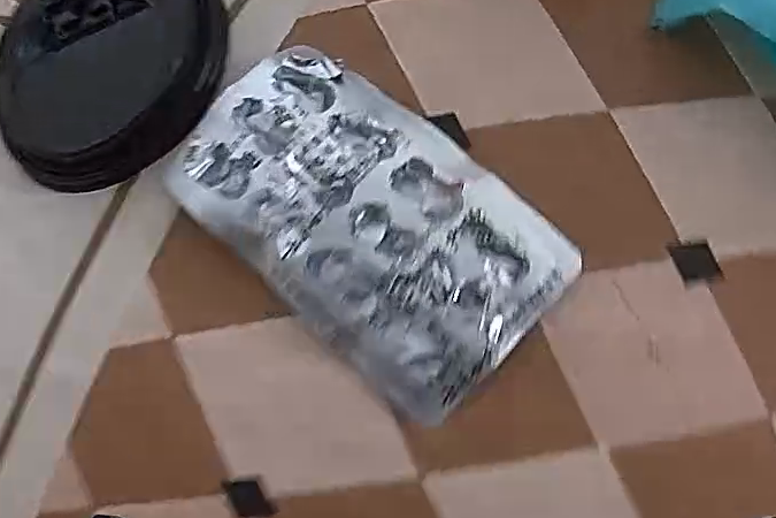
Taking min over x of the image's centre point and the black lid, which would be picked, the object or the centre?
The object.
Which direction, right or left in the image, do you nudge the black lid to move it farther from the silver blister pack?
Left.
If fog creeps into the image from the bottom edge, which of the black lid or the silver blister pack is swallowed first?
The silver blister pack.
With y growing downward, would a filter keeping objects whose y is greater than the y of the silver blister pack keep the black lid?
No.
